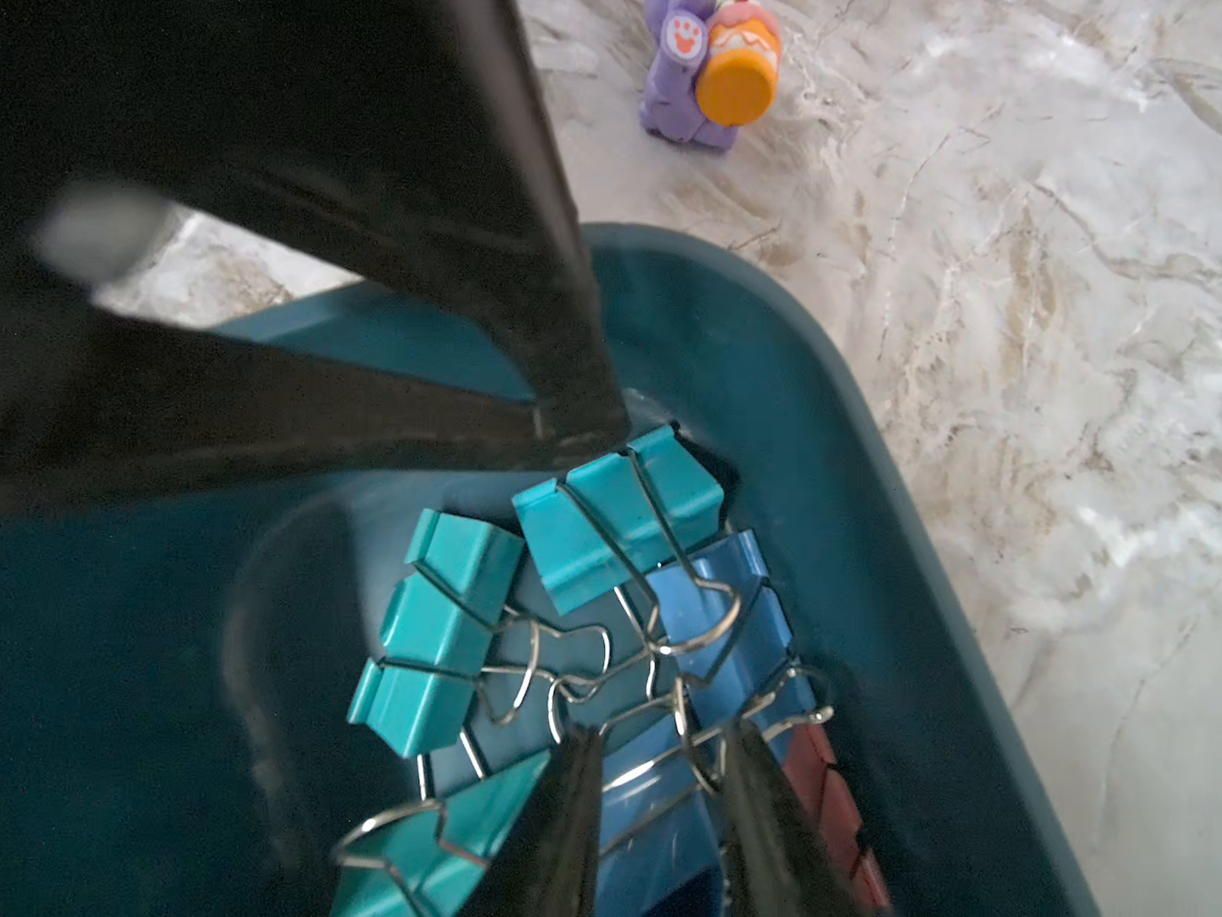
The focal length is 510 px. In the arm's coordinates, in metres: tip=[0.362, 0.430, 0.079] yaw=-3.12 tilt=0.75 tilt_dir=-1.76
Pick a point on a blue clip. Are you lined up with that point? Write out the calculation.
Blue clip: at (656, 834)
Going straight down, the gripper lands at: (633, 700)
Offset right in the picture: about 0.005 m
Offset up in the picture: about -0.026 m
Picture right, in the arm's axes = (cos(yaw), sin(yaw)) = (cos(-3.12), sin(-3.12)) = (-1.000, -0.022)
Picture up, in the arm's axes = (-sin(yaw), cos(yaw)) = (0.022, -1.000)
Move = offset right * picture right + offset up * picture up = 0.005 * (-1.000, -0.022) + (-0.026) * (0.022, -1.000) = (-0.006, 0.026) m
Target = tip + move = (0.362, 0.430) + (-0.006, 0.026) = (0.356, 0.456) m
Length of the move = sqrt((-0.006)^2 + 0.026^2) = 0.027 m
Lined up (within 0.02 m)? 0.027 >= 0.02, so no
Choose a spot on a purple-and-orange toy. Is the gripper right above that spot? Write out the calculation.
Purple-and-orange toy: at (703, 71)
Going straight down, the gripper lands at: (633, 700)
Offset right in the picture: about 0.015 m
Offset up in the picture: about 0.171 m
Picture right, in the arm's axes = (cos(yaw), sin(yaw)) = (cos(-3.12), sin(-3.12)) = (-1.000, -0.022)
Picture up, in the arm's axes = (-sin(yaw), cos(yaw)) = (0.022, -1.000)
Move = offset right * picture right + offset up * picture up = 0.015 * (-1.000, -0.022) + 0.171 * (0.022, -1.000) = (-0.011, -0.171) m
Target = tip + move = (0.362, 0.430) + (-0.011, -0.171) = (0.351, 0.259) m
Length of the move = sqrt((-0.011)^2 + (-0.171)^2) = 0.171 m
Lined up (within 0.02 m)? 0.171 >= 0.02, so no
